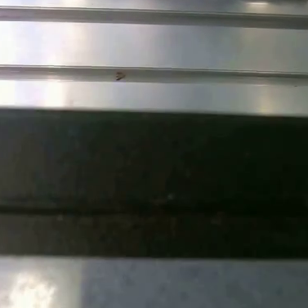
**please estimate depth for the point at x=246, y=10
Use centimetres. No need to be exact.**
~22 centimetres.

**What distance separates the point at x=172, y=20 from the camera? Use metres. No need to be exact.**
~0.22 metres.

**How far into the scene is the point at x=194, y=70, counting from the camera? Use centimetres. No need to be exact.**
~21 centimetres.

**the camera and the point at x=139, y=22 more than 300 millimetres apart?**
No.

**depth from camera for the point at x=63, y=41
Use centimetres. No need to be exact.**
~21 centimetres.

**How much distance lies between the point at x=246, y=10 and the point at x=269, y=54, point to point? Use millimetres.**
~33 millimetres.

